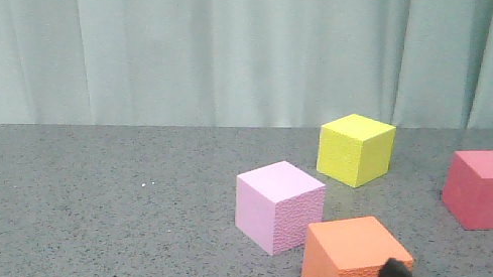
Does the top block at (x=356, y=143) measure less than 13 centimeters from side to side? -> Yep
Which has more distance from the camera: the top block at (x=356, y=143) or the red foam cube at (x=491, y=189)? -> The top block
Camera distance of the orange foam cube at (x=345, y=250), in cm? -> 37.1 centimeters
